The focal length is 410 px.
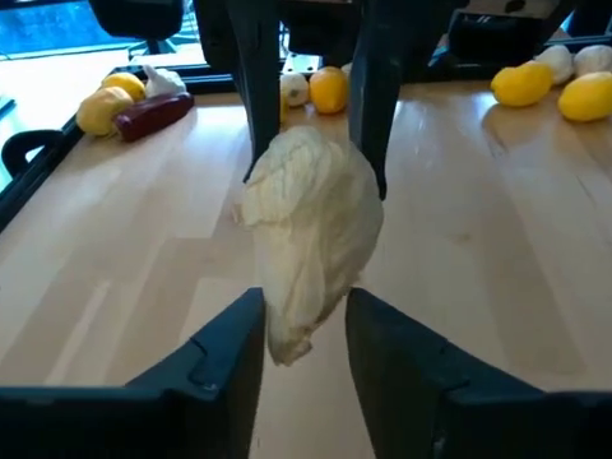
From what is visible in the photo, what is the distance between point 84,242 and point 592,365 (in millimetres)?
431

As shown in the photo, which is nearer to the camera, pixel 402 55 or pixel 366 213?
pixel 366 213

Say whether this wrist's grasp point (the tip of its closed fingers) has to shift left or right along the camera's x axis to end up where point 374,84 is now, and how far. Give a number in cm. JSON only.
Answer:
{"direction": "right", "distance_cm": 2.0}

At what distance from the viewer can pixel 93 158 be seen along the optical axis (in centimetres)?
51.0

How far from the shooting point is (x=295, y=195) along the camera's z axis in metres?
0.103

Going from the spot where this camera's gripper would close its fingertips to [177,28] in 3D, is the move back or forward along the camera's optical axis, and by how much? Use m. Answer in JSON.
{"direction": "forward", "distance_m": 0.068}

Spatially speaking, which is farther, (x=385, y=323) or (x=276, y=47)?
(x=276, y=47)

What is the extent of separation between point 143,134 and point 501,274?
0.451 metres

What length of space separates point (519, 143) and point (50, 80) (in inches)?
133.48

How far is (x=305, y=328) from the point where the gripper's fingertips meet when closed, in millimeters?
14

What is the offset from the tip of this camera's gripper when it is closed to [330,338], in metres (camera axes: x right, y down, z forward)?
(0.017, 0.061, 0.198)

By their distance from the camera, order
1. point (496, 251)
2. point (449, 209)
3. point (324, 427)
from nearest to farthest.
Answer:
point (324, 427) < point (496, 251) < point (449, 209)

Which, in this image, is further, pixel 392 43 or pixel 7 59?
pixel 7 59

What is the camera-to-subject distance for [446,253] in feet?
1.184

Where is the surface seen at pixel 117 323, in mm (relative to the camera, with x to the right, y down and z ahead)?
(-154, 77, 325)

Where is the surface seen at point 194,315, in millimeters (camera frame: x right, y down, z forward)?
(-91, 70, 327)

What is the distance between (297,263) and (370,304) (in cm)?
1.9

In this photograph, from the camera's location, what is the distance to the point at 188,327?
0.319 metres

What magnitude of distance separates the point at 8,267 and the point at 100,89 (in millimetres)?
280

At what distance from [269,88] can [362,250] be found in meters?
0.058

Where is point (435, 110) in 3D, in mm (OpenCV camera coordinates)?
(161, -150, 534)

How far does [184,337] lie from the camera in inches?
12.31

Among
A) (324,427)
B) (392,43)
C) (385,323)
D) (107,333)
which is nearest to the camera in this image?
(385,323)

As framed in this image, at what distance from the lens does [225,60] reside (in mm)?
160

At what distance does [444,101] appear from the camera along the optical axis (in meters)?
0.548

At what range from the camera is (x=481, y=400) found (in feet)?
0.172

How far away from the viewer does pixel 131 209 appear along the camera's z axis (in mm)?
429
